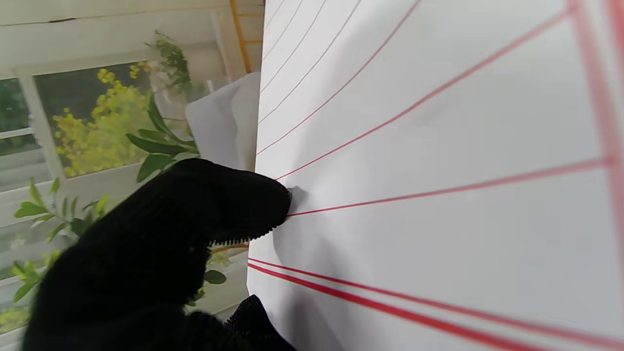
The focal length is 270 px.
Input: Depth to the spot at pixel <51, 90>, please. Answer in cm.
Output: 43 centimetres.
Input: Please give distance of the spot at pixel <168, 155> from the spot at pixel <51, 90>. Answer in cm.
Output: 20 centimetres.
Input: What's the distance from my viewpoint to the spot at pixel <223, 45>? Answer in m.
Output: 0.52 metres.
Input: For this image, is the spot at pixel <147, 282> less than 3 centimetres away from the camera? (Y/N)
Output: N.
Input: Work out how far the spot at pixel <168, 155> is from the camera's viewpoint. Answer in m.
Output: 0.50 metres.
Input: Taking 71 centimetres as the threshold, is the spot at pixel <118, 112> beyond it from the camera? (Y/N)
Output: N.
